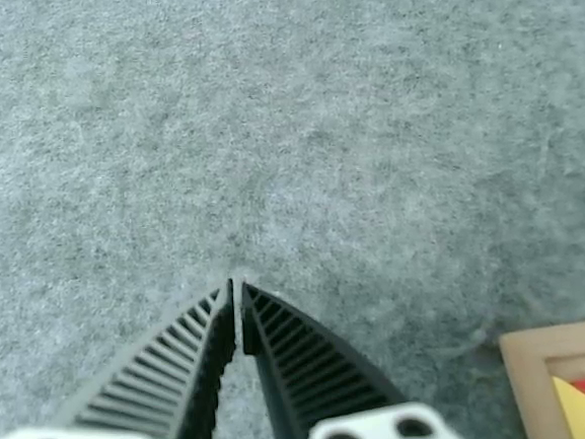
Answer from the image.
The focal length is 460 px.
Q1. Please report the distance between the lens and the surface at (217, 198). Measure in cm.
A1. It's about 19.2 cm away.

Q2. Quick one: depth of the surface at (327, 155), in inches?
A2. 7.4 in from the camera.

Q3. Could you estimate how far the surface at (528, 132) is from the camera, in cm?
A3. It's about 17.3 cm away.

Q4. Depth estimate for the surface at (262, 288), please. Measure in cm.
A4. Close to 17.0 cm.

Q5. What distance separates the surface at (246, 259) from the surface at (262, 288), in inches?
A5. Close to 0.6 in.

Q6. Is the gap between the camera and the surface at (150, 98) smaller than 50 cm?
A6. Yes.

